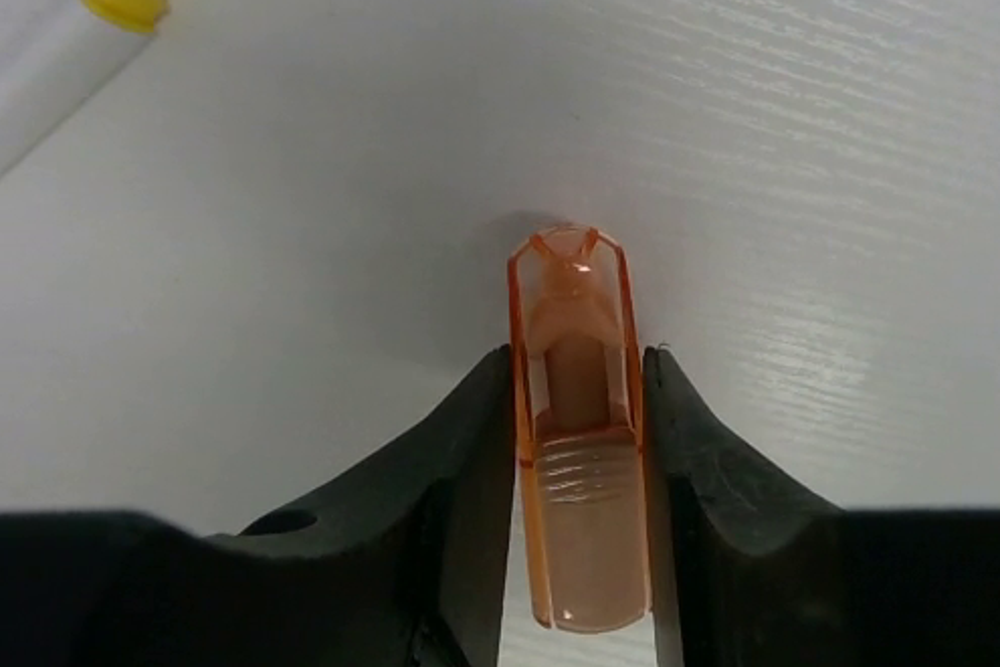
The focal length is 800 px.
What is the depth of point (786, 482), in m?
0.09
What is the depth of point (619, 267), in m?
0.15
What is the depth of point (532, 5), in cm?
13.3
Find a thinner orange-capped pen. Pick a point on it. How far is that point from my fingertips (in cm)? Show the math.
Where the fingertips would meet: pixel (582, 368), depth ≈ 14.9 cm
Thinner orange-capped pen: pixel (576, 364), depth ≈ 13.9 cm
Ahead = object depth − fingertip depth = 13.9 − 14.9 = -1.0 cm
Right of the fingertips ≈ -0.1 cm
Down from the fingertips ≈ -0.2 cm
Total distance = √(ahead² + right² + down²) = √((-1.0)² + (-0.1)² + (-0.2)²) = 1.0 cm
